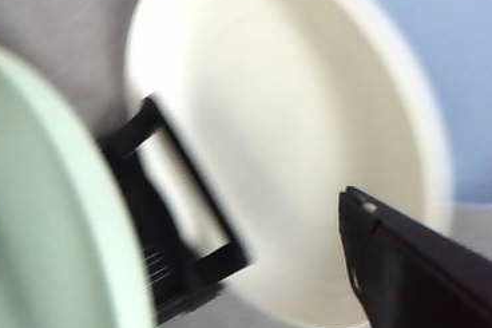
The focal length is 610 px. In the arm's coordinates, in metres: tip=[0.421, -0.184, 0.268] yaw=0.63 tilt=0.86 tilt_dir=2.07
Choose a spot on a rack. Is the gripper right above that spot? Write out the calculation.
Rack: pixel (174, 228)
Going straight down, the gripper lands at: (129, 279)
Gap right in the image: about 0.038 m
Gap up in the image: about 0.055 m
Image right, in the arm's axes = (cos(yaw), sin(yaw)) = (cos(0.63), sin(0.63)) = (0.808, 0.589)
Image up, in the arm's axes = (-sin(yaw), cos(yaw)) = (-0.589, 0.808)
Move = gap right * image right + gap up * image up = 0.038 * (0.808, 0.589) + 0.055 * (-0.589, 0.808) = (-0.002, 0.067) m
Goal = tip + move = (0.421, -0.184) + (-0.002, 0.067) = (0.419, -0.117) m
Length of the move = sqrt((-0.002)^2 + 0.067^2) = 0.067 m
Lined up (within 0.02 m)? 0.067 >= 0.02, so no
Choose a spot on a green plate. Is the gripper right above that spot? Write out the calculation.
Green plate: pixel (20, 220)
Going straight down, the gripper lands at: (129, 279)
Gap right in the image: about -0.042 m
Gap up in the image: about 0.036 m
Image right, in the arm's axes = (cos(yaw), sin(yaw)) = (cos(0.63), sin(0.63)) = (0.808, 0.589)
Image up, in the arm's axes = (-sin(yaw), cos(yaw)) = (-0.589, 0.808)
Move = gap right * image right + gap up * image up = -0.042 * (0.808, 0.589) + 0.036 * (-0.589, 0.808) = (-0.055, 0.004) m
Goal = tip + move = (0.421, -0.184) + (-0.055, 0.004) = (0.366, -0.180) m
Length of the move = sqrt((-0.055)^2 + 0.004^2) = 0.055 m
Lined up (within 0.02 m)? 0.055 >= 0.02, so no
